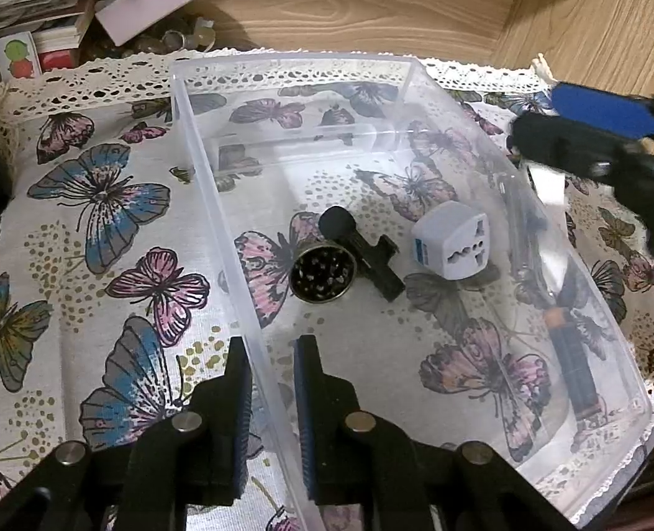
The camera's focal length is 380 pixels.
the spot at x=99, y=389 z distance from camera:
142 millimeters
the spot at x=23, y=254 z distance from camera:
166 millimeters
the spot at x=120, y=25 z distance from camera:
206 millimeters
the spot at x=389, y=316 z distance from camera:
200 millimeters
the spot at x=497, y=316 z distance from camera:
216 millimeters
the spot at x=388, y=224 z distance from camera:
236 millimeters
